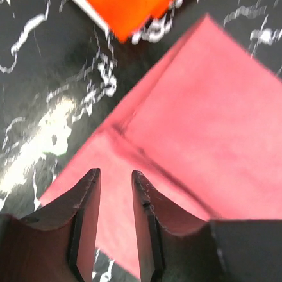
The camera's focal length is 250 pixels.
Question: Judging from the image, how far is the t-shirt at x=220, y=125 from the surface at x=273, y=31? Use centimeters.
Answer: 10.5

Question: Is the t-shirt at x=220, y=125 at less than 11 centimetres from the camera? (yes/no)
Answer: no

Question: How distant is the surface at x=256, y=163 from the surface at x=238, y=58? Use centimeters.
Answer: 10.7

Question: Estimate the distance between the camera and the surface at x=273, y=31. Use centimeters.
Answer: 25.8

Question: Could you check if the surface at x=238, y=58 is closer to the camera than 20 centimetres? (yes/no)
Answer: no

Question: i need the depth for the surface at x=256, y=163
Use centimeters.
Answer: 26.7

